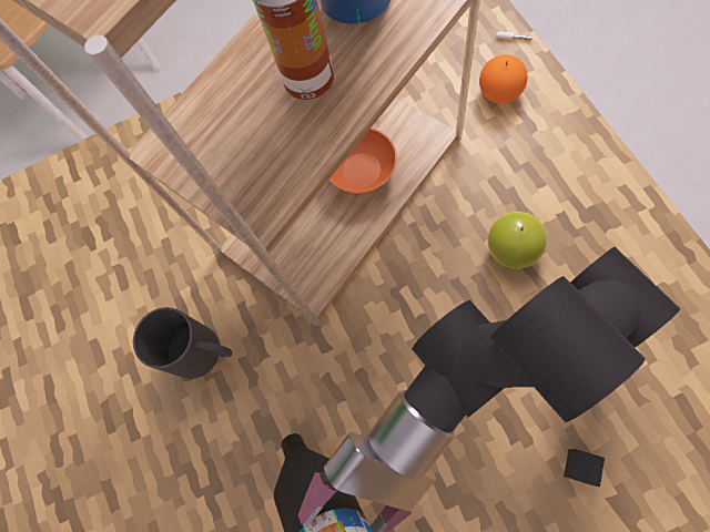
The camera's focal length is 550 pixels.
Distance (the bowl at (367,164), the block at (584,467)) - 0.51 meters
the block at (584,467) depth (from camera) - 0.67 meters
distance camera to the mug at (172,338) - 0.81 meters
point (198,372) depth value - 0.77 meters
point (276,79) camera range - 0.58 meters
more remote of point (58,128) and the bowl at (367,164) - point (58,128)
